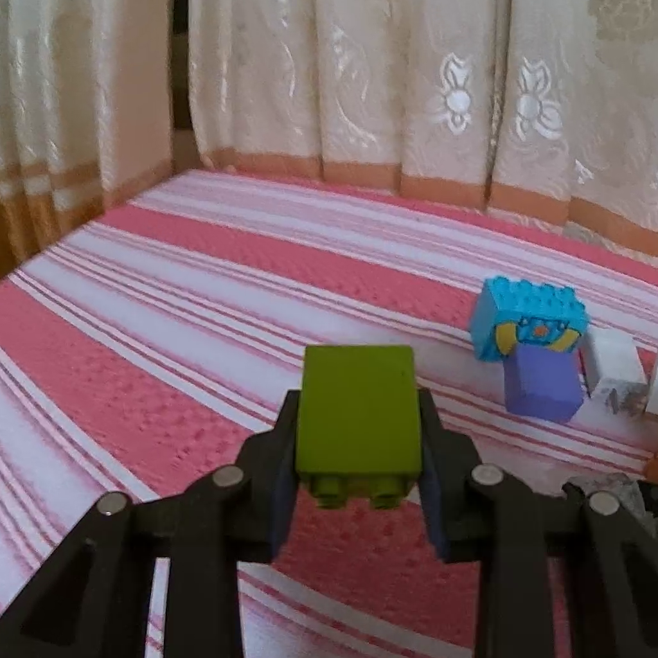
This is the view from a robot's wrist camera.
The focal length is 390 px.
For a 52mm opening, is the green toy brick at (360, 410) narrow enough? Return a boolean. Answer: True
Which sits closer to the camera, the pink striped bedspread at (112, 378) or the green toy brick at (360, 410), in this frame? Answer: The green toy brick
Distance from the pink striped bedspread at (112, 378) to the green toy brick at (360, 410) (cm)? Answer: Around 17.1cm
